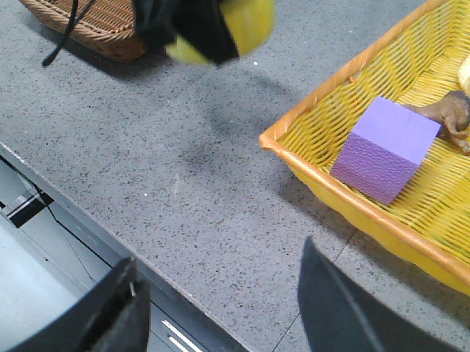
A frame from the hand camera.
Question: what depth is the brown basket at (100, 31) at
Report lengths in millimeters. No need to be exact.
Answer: About 438 mm.

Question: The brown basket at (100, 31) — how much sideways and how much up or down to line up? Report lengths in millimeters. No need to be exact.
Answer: You'd go 132 mm to the left and 69 mm up.

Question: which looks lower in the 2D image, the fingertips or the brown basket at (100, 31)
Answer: The fingertips are lower in the 2D image.

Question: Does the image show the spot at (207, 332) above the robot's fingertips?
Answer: No.

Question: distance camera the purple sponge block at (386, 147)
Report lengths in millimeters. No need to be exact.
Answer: 318 mm or so.

